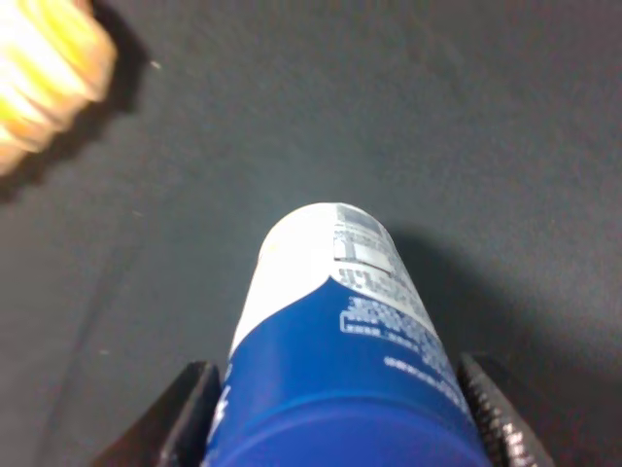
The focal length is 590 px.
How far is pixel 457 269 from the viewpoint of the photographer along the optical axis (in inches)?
10.89

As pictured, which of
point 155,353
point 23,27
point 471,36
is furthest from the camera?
point 155,353

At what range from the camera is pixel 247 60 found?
0.27 metres

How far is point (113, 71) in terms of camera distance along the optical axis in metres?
0.27

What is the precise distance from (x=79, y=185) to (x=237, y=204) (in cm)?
7.4

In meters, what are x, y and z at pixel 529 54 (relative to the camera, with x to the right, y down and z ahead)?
(0.095, -0.078, 0.262)

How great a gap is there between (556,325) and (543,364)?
0.02m

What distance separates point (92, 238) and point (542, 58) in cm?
22.0

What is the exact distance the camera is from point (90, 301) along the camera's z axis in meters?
0.28

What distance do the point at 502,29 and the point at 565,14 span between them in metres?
0.03

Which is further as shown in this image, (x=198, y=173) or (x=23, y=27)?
(x=198, y=173)

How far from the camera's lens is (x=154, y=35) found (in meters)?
0.27

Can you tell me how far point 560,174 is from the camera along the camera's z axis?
269 mm

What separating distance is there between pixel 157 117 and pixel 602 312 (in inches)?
8.80

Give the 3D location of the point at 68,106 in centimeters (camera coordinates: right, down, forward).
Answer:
(-10.3, -5.4, 25.1)

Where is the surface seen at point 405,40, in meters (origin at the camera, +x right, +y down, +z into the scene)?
(0.041, -0.085, 0.263)

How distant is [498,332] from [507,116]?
0.327 ft

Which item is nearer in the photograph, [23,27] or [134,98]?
[23,27]

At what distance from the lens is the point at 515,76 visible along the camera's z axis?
0.26 metres

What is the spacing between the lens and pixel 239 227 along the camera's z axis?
27.7 cm

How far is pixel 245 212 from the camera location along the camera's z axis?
0.28 m

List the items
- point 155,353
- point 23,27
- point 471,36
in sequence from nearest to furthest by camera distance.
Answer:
1. point 23,27
2. point 471,36
3. point 155,353
